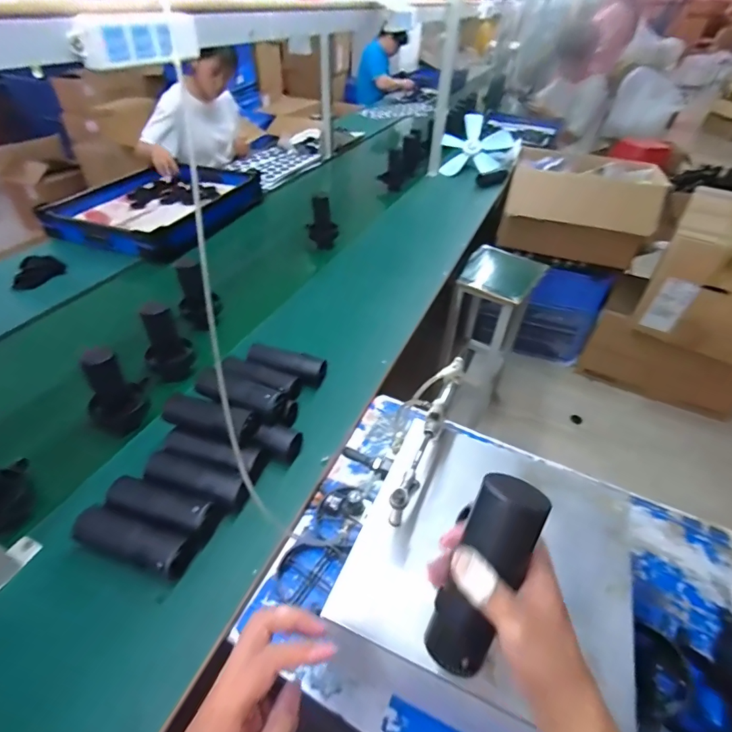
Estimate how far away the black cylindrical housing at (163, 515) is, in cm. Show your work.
Opposite edges: (111, 485), (214, 532)
Real span ~ 17.1 cm
Span in the image = sqrt((214 - 111)**2 + (532 - 485)**2) = 113 px
Focal length ~ 420 px
Distance = focal length * real span / span in the image = 420 * 17.1 / 113 = 63.6 cm
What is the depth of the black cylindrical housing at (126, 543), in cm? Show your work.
Opposite edges: (75, 520), (190, 562)
Real span ~ 17.5 cm
Span in the image = sqrt((190 - 75)**2 + (562 - 520)**2) = 122 px
Distance = focal length * real span / span in the image = 420 * 17.5 / 122 = 60.2 cm
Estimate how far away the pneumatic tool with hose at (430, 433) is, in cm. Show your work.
Opposite edges: (456, 356), (390, 524)
Real span ~ 23.1 cm
Span in the image = sqrt((456 - 390)**2 + (524 - 356)**2) = 180 px
Distance = focal length * real span / span in the image = 420 * 23.1 / 180 = 53.9 cm
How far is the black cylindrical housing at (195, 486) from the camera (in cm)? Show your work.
Opposite edges: (149, 460), (246, 500)
Real span ~ 16.7 cm
Span in the image = sqrt((246 - 149)**2 + (500 - 460)**2) = 105 px
Distance = focal length * real span / span in the image = 420 * 16.7 / 105 = 66.8 cm
